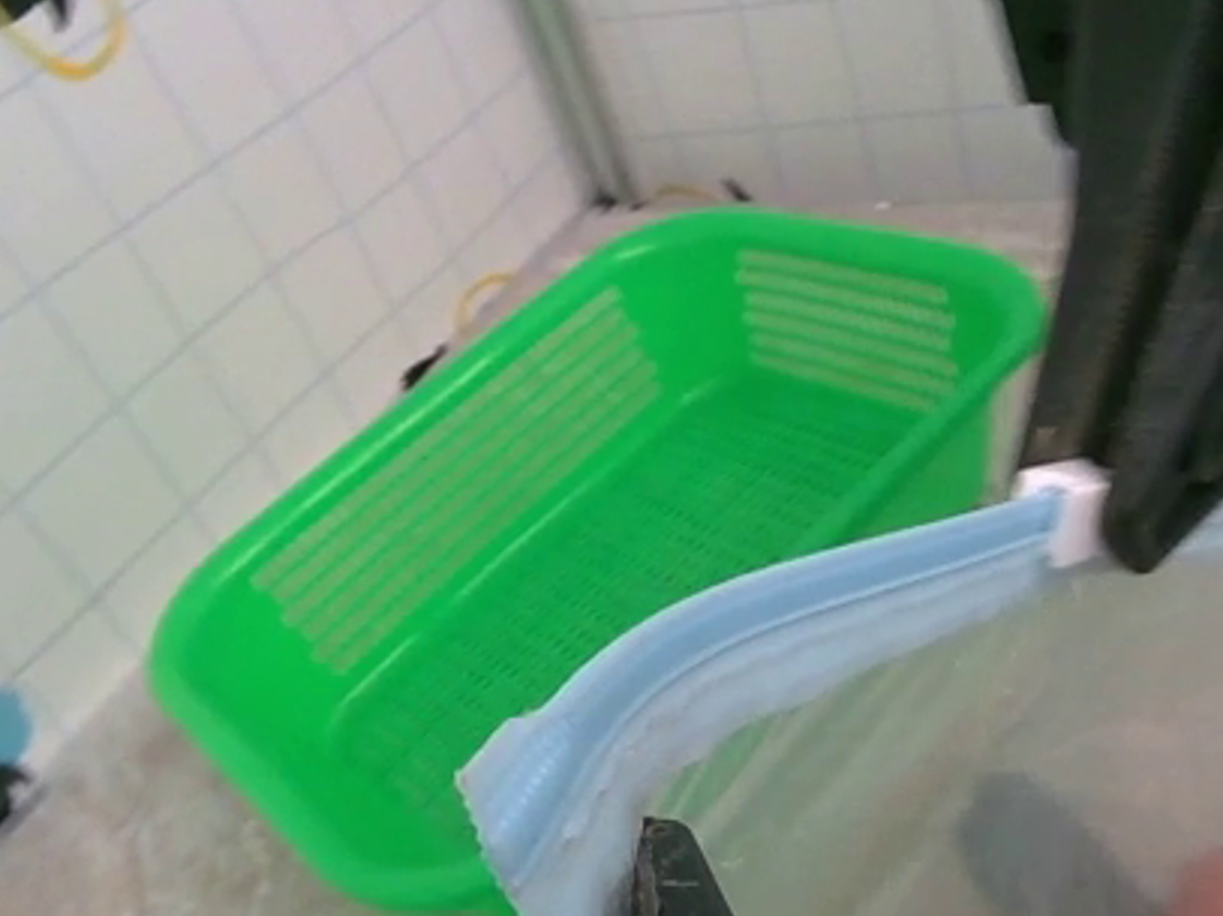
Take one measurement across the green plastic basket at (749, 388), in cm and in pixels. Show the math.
Physical size ≈ 37.2 cm
Edges: (266, 813), (927, 241)
Apparent size = sqrt((927 - 266)^2 + (813 - 241)^2) = 874 px
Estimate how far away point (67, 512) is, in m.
0.657
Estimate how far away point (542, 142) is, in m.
0.934
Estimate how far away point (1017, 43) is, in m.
0.181
